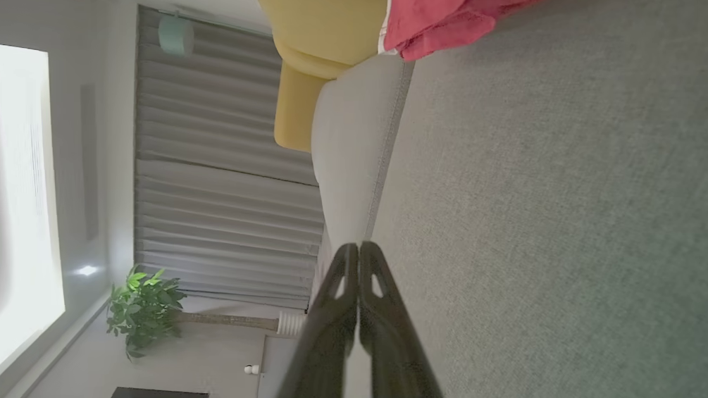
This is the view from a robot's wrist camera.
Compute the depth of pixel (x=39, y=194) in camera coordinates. Its depth is about 107.9 in.
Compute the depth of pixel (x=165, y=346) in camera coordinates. Its depth is about 133.1 in.
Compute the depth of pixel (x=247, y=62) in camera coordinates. Its depth is about 144.6 in.
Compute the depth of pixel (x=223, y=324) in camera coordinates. Its depth is about 144.4 in.
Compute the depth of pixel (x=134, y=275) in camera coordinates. Its depth is about 144.3 in.
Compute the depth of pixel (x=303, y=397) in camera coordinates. Its depth is about 2.2 in.
